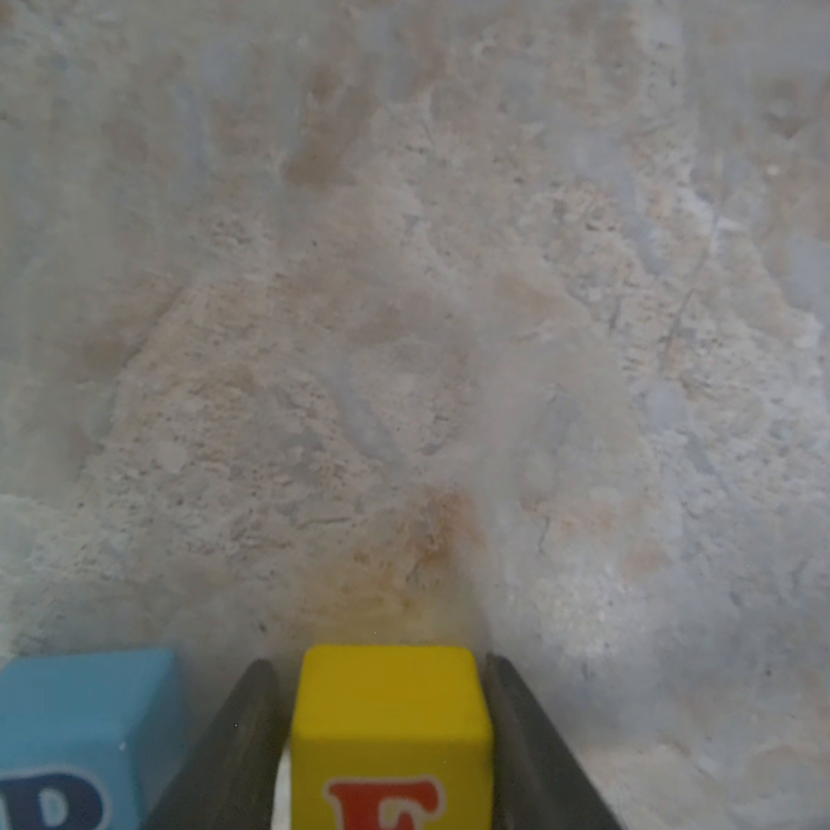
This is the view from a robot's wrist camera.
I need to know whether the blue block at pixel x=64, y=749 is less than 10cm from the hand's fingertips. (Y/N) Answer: Y
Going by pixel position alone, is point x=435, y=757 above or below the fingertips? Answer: below
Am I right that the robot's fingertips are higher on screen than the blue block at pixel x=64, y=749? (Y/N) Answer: Y
